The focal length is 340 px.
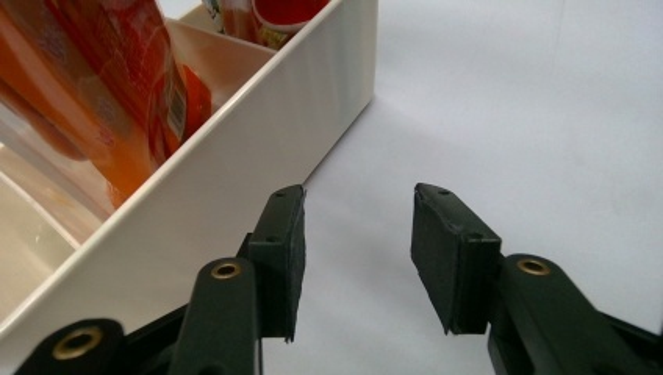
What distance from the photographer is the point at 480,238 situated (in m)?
0.07

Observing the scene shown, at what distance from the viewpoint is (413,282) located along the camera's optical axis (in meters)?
0.17

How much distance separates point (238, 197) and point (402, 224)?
8.8 centimetres

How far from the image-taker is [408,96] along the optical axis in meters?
0.23

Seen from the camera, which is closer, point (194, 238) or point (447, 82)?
point (194, 238)

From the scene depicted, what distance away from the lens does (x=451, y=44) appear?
0.26 meters

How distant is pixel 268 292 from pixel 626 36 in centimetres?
30.5

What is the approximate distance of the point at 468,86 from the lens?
0.761ft

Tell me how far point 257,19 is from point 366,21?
57 millimetres

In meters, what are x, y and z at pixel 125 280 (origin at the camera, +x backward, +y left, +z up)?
(-0.110, 0.067, -0.030)

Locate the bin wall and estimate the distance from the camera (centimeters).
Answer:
(235,153), 13.0 centimeters

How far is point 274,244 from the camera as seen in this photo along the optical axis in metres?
0.07

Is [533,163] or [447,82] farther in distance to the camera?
[447,82]

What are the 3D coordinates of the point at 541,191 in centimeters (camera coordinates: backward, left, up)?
(-18.3, -11.4, -0.2)

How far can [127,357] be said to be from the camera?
0.194 feet

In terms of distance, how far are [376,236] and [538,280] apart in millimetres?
119

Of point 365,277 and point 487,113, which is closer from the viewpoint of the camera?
point 365,277

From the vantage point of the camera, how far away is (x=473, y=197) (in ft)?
0.61
